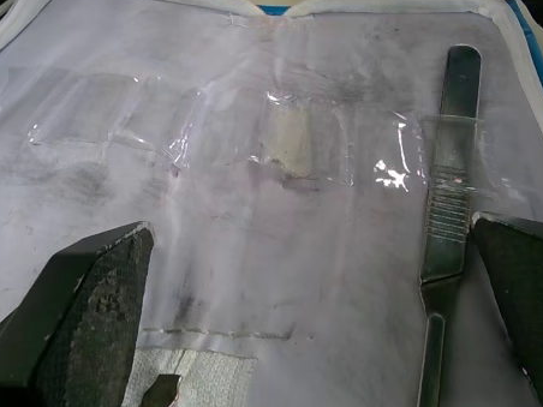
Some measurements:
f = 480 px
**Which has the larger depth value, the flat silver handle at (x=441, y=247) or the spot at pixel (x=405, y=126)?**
The spot at pixel (x=405, y=126).

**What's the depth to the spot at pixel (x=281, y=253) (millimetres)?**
103 mm.

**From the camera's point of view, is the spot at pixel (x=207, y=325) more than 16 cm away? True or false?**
False.

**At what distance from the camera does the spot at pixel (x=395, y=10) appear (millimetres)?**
159 mm.

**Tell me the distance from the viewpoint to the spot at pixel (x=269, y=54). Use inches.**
5.8 in.

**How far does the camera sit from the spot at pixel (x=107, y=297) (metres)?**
0.074 m.

